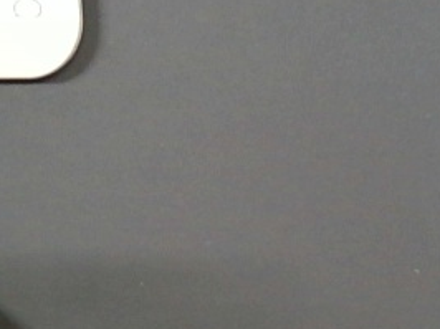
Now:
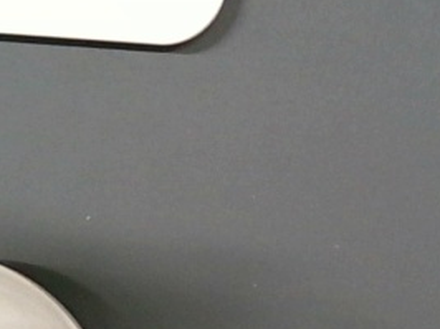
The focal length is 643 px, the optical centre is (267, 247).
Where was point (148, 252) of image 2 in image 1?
[45, 262]
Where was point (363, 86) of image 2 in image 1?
[213, 99]
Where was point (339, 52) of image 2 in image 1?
[189, 70]
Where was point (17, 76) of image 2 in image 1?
out of view
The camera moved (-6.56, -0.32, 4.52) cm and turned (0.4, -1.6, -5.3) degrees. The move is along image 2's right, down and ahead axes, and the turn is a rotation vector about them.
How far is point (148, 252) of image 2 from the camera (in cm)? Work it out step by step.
Same point in image 1: (45, 262)
Lens distortion: small
Corrected for the turn = (45, 262) rotated by (-0.4, 1.6, 5.3) degrees = (64, 247)
Disparity in x = 64 - 148 = -84 px
Pixels from centre = 64 - 267 = -203 px
Depth = (focal length × move right - pixels from centre × move ahead) / disparity = (643 × (-6.56) - (-203) × 4.52) / (-84) = (-4218.08 - (-917.56)) / (-84) = -3300.52 / (-84) = 39.3 cm
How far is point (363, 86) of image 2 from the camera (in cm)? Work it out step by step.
Same point in image 1: (213, 99)
Lens distortion: small
Corrected for the turn = (213, 99) rotated by (-0.4, 1.6, 5.3) degrees = (245, 100)
Disparity in x = 245 - 363 = -118 px
Pixels from centre = 245 - 267 = -22 px
Depth = (focal length × move right - pixels from centre × move ahead) / disparity = (643 × (-6.56) - (-22) × 4.52) / (-118) = (-4218.08 - (-99.44)) / (-118) = -4118.64 / (-118) = 34.9 cm
